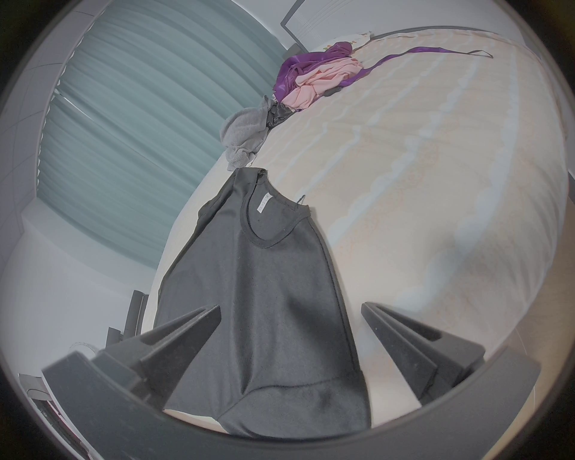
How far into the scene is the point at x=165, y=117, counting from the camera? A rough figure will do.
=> The distance between the lens and the point at x=165, y=117 is 1.01 m.
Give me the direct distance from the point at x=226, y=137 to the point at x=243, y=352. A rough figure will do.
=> The straight-line distance between the point at x=226, y=137 and the point at x=243, y=352 is 0.50 m.
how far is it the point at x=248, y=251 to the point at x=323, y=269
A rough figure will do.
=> The actual distance between the point at x=248, y=251 and the point at x=323, y=269 is close to 0.11 m.
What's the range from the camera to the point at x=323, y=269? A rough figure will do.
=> The range from the camera to the point at x=323, y=269 is 0.11 m.
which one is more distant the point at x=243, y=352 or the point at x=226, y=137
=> Comparing how far the point at x=243, y=352 and the point at x=226, y=137 are from the camera, the farther is the point at x=226, y=137.
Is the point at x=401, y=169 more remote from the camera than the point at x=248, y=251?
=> Nope.
